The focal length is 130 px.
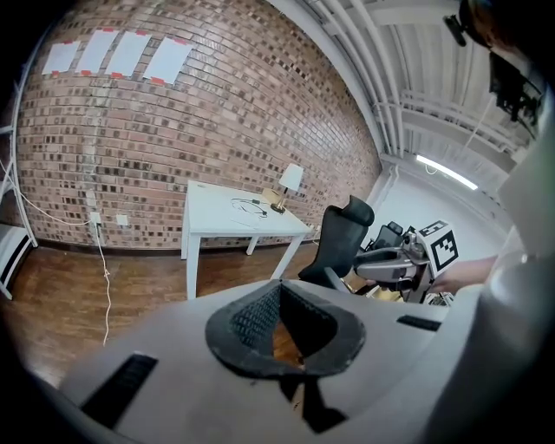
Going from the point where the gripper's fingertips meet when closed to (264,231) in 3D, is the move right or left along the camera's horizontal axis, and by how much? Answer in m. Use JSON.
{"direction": "left", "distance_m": 0.084}

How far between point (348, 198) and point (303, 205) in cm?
137.5

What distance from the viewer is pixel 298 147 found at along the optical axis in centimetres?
123.8

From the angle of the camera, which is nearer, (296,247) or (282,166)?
(296,247)

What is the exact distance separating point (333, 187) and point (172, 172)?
81.51 inches

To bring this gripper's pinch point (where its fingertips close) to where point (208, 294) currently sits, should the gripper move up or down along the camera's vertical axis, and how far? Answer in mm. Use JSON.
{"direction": "down", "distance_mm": 581}

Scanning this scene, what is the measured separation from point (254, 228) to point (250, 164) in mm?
664

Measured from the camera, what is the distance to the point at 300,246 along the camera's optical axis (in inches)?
89.49

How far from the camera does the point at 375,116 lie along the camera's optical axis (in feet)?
5.317

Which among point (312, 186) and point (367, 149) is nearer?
point (312, 186)

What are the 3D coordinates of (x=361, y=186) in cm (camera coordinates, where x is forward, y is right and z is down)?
(267.1, 190.3, -72.2)

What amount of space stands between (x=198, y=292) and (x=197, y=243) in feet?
2.201

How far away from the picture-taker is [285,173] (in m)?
0.945

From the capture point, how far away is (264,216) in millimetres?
832

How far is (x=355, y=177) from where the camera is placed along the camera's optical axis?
228.3 cm

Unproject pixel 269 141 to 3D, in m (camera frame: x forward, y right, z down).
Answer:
(1.039, -0.078, -0.656)

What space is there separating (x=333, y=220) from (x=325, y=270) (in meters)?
0.366

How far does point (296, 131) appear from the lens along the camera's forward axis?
111.7 cm

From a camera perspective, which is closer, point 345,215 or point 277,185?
point 345,215

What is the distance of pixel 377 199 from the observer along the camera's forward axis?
3.013m

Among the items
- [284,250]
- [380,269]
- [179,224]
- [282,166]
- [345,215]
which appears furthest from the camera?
[284,250]

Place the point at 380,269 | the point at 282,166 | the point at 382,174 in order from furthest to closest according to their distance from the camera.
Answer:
1. the point at 382,174
2. the point at 282,166
3. the point at 380,269

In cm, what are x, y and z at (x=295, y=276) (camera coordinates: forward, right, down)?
(155.0, 21.3, 73.9)

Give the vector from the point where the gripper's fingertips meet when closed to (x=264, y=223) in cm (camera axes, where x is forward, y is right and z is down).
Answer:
(64.1, -9.0, -1.9)

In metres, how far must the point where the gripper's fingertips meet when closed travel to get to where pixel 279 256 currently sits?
1.758

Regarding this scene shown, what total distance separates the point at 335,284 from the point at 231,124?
118.9cm

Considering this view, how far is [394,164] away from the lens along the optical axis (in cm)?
238.2
